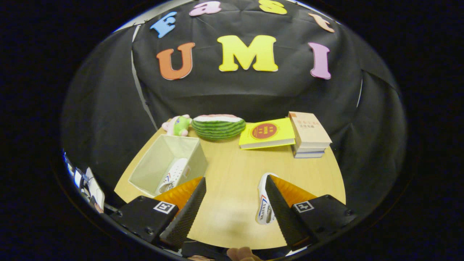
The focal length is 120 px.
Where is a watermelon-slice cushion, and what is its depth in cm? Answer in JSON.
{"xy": [218, 126], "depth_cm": 54.9}
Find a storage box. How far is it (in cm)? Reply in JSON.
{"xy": [152, 159], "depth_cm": 37.4}
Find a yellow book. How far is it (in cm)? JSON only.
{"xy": [268, 133], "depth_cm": 54.4}
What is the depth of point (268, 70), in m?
0.57
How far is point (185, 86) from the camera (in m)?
0.70
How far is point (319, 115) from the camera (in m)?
0.69
